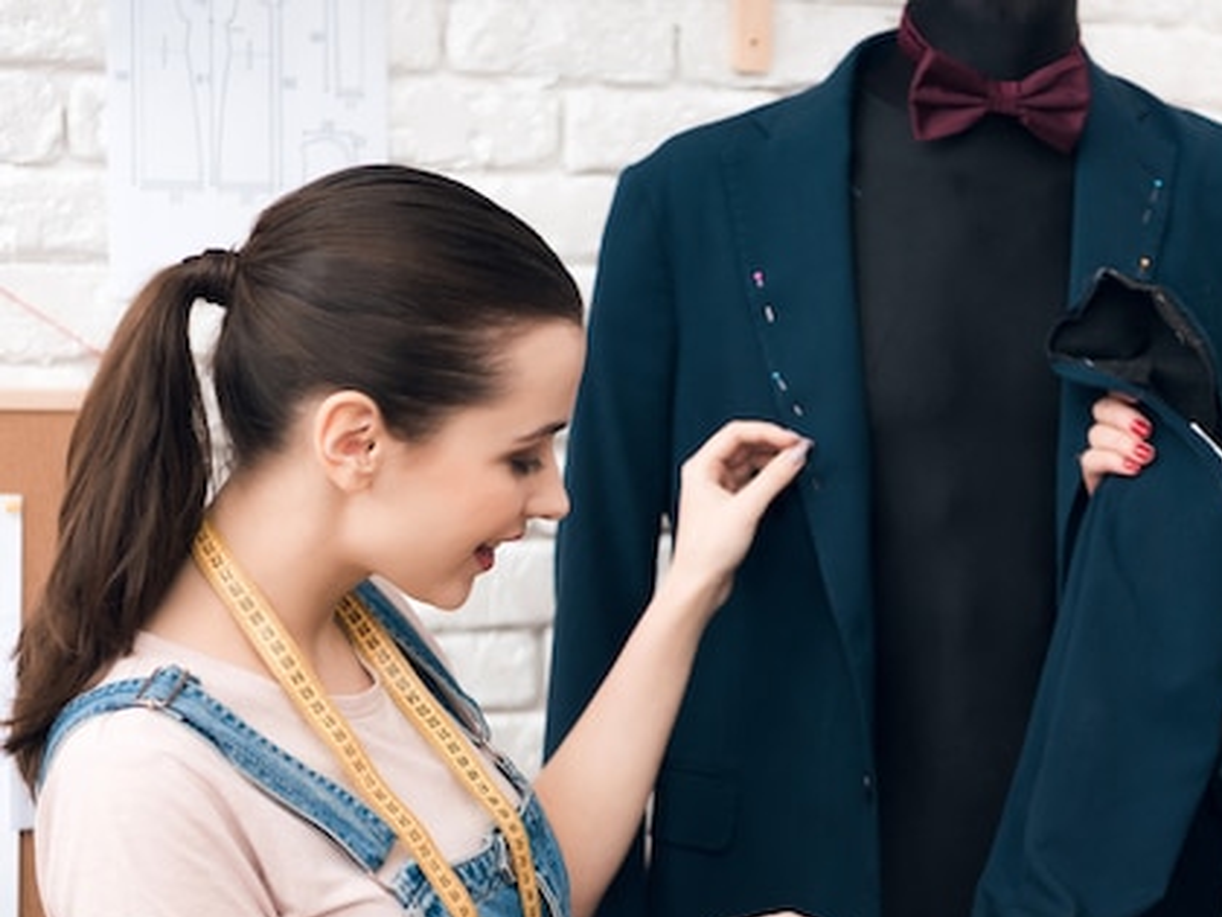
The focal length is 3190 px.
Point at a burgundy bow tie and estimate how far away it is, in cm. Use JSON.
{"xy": [981, 94], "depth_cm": 212.0}
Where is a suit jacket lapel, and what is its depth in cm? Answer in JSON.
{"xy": [813, 327], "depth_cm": 211.5}
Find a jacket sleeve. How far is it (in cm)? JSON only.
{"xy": [615, 542], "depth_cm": 217.1}
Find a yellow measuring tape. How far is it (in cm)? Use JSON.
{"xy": [368, 772], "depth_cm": 184.1}
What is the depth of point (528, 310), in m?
1.851
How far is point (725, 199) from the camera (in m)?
2.146
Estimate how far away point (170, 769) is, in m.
1.738
